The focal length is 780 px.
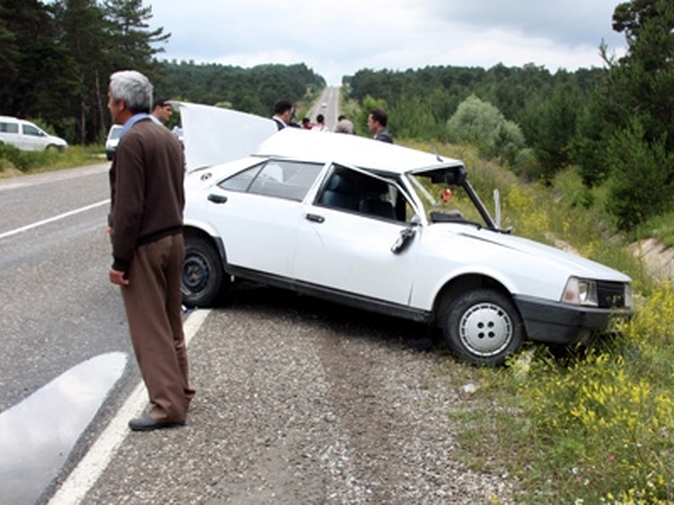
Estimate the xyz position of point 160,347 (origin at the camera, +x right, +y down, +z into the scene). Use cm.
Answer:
(-106, 58, 480)

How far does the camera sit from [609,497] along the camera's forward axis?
11.7ft

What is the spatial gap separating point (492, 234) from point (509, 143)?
43.2 metres

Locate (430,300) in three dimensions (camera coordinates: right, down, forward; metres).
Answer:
(0.80, 0.41, 6.63)

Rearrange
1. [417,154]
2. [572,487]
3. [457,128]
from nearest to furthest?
[572,487] < [417,154] < [457,128]

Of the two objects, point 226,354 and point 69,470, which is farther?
point 226,354

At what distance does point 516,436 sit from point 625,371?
58.8 inches

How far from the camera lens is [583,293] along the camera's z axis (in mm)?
6217

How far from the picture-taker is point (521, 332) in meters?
6.28

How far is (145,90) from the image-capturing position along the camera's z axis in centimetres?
477

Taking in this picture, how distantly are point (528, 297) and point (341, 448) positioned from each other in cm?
238

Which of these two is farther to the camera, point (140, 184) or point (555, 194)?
point (555, 194)

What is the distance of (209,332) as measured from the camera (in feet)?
22.9

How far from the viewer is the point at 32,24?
55401 mm

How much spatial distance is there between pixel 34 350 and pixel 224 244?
6.64ft

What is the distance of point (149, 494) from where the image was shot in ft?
12.8

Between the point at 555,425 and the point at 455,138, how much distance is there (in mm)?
50886

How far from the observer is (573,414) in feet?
15.5

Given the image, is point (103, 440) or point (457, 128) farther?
point (457, 128)

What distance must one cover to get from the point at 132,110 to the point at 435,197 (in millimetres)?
3552

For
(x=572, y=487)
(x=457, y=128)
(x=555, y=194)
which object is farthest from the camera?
(x=457, y=128)

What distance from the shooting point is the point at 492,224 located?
24.8ft

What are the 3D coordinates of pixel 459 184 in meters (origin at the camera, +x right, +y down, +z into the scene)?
(1.22, -0.68, 7.74)
